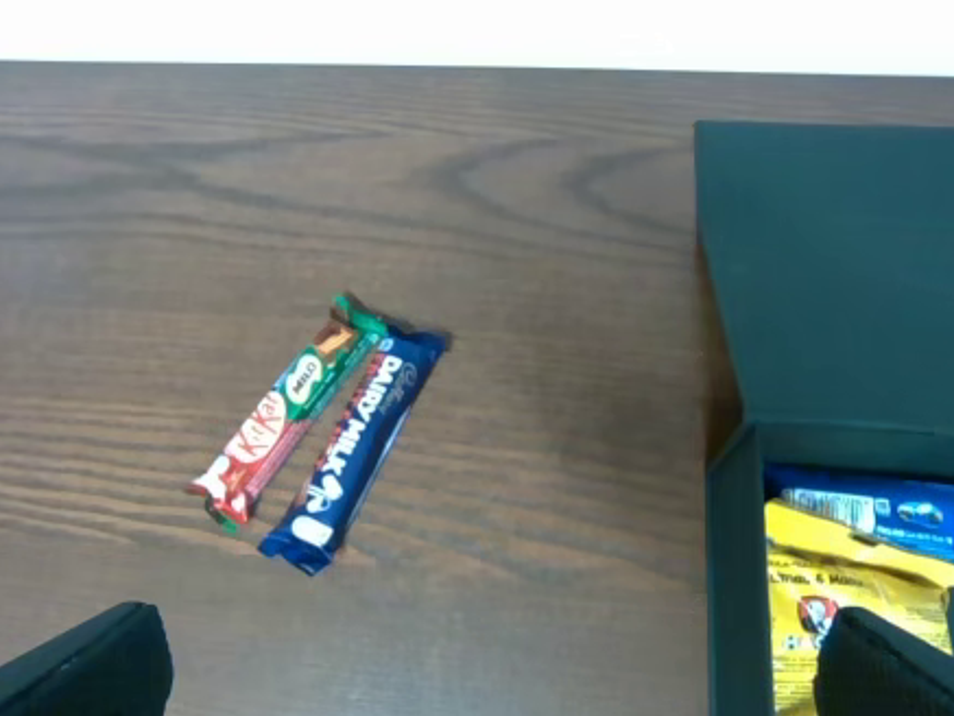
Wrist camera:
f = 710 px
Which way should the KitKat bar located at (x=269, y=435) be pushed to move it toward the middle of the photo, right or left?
right

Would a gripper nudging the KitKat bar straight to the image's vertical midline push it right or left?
right

